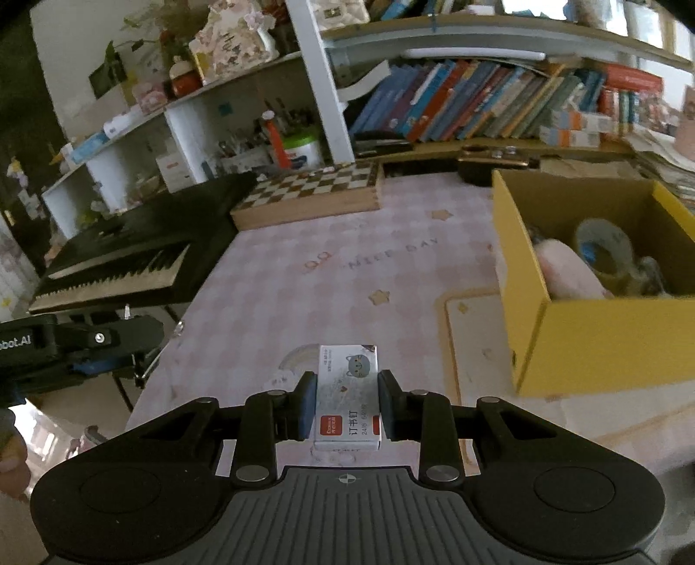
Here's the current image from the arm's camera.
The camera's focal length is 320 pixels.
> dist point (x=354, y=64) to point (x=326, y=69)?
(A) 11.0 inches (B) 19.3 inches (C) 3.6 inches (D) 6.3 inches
(A) 11.0 inches
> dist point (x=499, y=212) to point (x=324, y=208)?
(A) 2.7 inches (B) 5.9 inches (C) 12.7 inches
(C) 12.7 inches
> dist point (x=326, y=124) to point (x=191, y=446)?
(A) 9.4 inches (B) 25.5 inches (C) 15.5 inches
(B) 25.5 inches
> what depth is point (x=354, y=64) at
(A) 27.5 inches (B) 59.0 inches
(A) 27.5 inches
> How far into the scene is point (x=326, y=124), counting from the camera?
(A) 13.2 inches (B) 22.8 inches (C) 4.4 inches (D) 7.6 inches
(B) 22.8 inches
